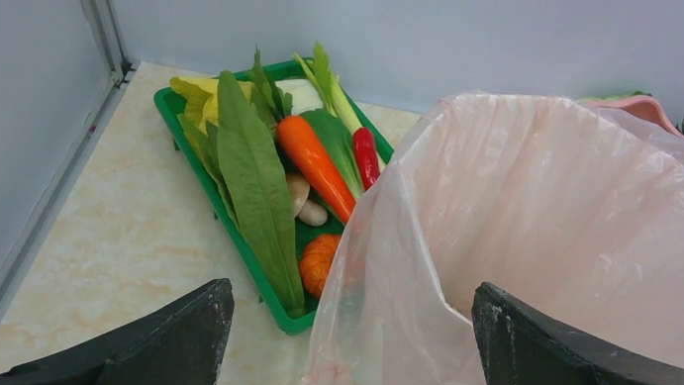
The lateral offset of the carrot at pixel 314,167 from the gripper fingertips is 4.0 centimetres to the left.
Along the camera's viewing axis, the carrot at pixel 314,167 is 48.7 centimetres out.
